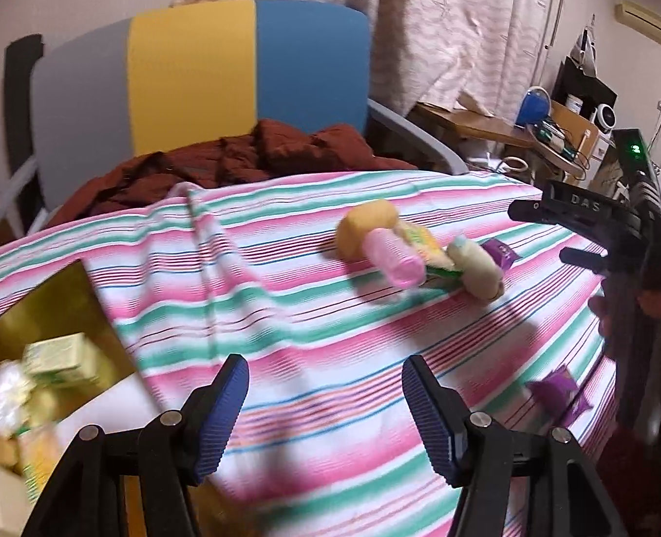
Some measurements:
Between the spot at column 432, row 147 and the spot at column 462, row 82, what's the distance?
Options: 24.9 centimeters | 52.7 centimeters
=> 52.7 centimeters
Which has the larger depth value, the spot at column 432, row 147 or the spot at column 67, row 270?
Options: the spot at column 432, row 147 | the spot at column 67, row 270
=> the spot at column 432, row 147
distance from camera to the spot at column 443, row 79?
Options: 37.6 centimeters | 140.0 centimeters | 58.3 centimeters | 90.3 centimeters
=> 90.3 centimeters
